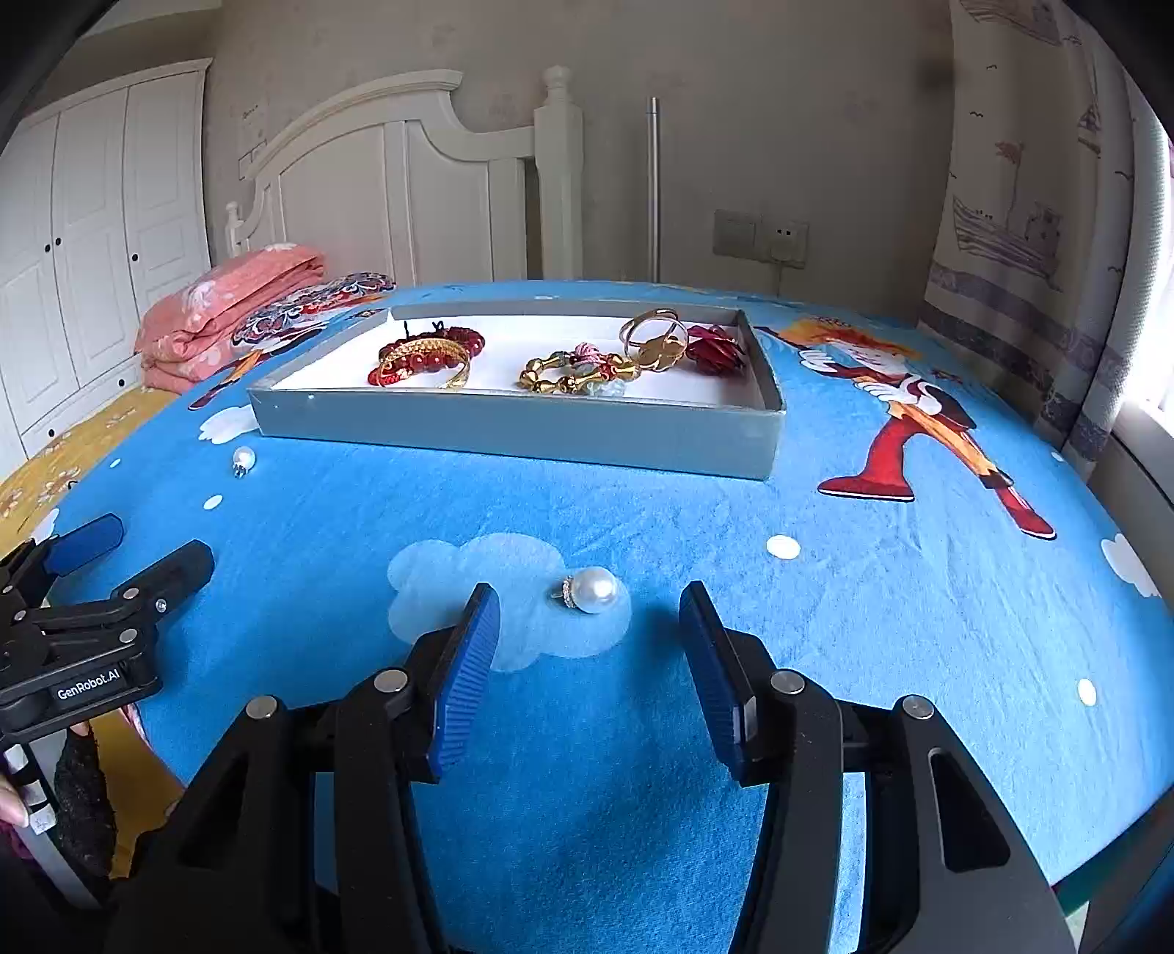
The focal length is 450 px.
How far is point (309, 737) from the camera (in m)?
0.062
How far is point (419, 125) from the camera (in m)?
0.750
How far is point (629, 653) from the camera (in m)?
0.120
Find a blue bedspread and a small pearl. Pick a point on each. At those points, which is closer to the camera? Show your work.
Blue bedspread: pixel (588, 823), depth ~ 8.1 cm
Small pearl: pixel (593, 588), depth ~ 12.8 cm
Comparison: 8.1 < 12.8
Closer to the camera: blue bedspread
